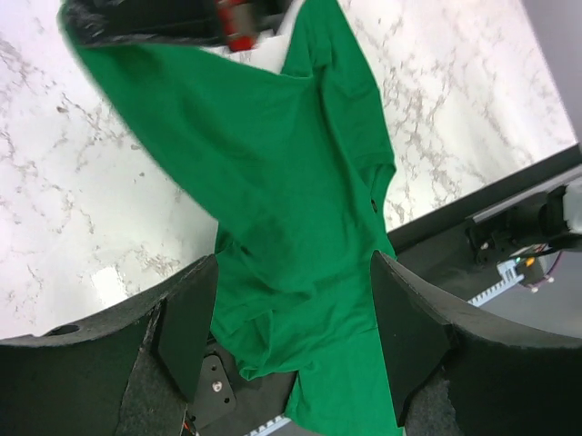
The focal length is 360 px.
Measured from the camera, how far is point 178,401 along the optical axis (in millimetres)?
103

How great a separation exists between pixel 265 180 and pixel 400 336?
361mm

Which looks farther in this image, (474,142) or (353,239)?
(474,142)

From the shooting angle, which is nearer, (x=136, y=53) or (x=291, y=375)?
(x=136, y=53)

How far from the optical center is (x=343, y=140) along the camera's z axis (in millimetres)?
505

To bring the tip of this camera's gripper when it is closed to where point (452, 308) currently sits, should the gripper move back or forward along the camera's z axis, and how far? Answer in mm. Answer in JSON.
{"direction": "back", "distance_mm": 60}

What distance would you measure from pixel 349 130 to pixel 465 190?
22.0 centimetres

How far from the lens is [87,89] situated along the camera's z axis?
0.41 metres

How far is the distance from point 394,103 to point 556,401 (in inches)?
21.73

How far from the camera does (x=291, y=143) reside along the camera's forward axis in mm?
475

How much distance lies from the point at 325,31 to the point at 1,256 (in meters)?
0.49

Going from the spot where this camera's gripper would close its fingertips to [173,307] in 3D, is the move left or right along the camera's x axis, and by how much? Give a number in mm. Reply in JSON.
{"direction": "left", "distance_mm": 32}

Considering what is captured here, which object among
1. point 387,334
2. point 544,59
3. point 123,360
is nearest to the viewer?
point 123,360

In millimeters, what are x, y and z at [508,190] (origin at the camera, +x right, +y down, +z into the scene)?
(364, -50, 605)

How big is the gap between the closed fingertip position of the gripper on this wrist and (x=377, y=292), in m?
0.04

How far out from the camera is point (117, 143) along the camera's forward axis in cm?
41.2

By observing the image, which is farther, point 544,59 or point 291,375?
point 544,59

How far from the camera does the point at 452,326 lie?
7.6cm

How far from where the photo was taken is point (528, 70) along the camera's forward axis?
660mm

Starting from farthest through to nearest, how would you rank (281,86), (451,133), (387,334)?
(451,133)
(281,86)
(387,334)

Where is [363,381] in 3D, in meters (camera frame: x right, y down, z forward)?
(0.087, 0.209, 0.457)

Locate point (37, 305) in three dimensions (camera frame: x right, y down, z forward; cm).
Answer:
(-26.9, 9.0, 36.7)

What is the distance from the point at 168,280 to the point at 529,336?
0.10 m

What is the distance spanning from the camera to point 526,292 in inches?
22.89

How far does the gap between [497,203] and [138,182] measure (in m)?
0.55

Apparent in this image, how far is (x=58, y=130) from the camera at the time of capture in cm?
39.4

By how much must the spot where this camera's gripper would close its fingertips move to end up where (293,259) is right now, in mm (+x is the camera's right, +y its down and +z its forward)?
(-2, 31, 300)
